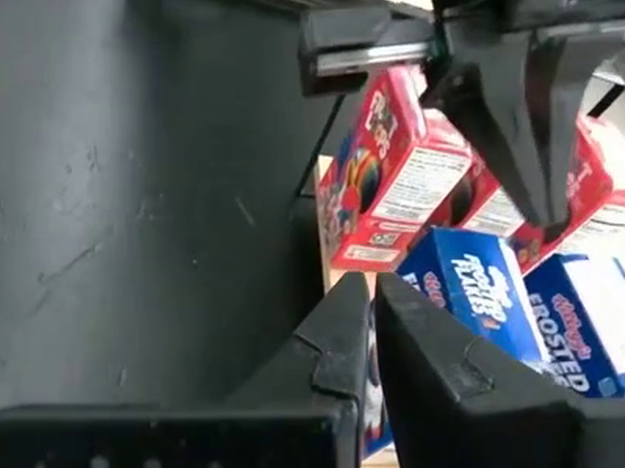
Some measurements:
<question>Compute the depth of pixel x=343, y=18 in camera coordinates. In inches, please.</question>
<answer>7.5 inches</answer>
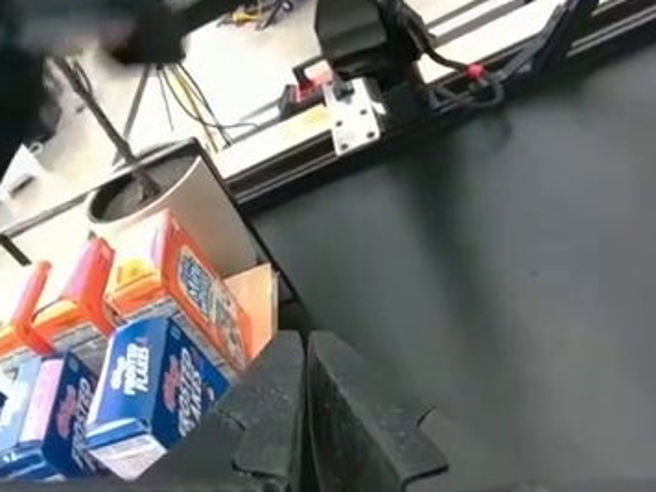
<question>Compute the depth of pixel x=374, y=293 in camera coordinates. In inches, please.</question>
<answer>19.8 inches</answer>
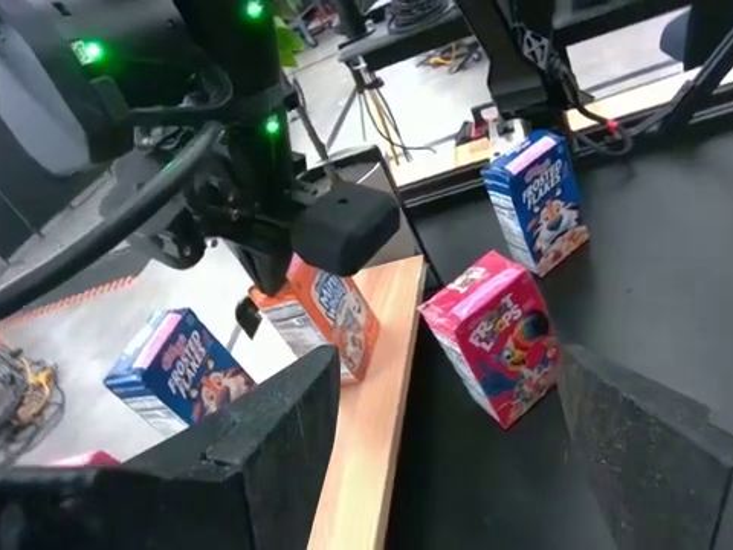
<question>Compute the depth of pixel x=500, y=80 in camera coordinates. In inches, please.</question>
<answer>21.7 inches</answer>
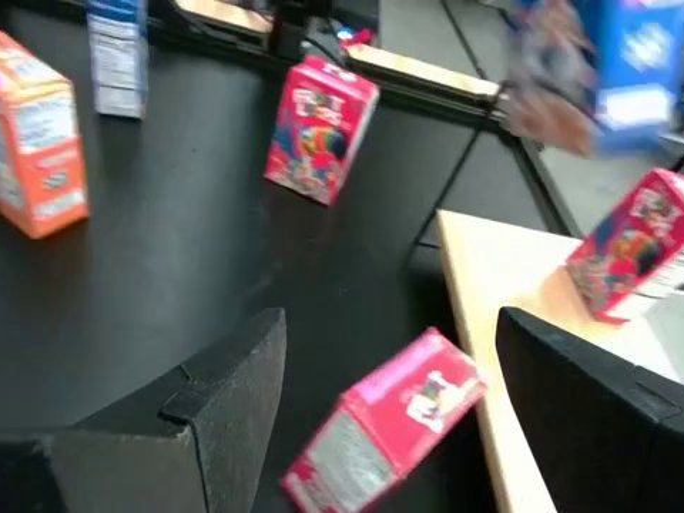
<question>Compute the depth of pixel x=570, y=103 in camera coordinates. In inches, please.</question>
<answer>8.9 inches</answer>
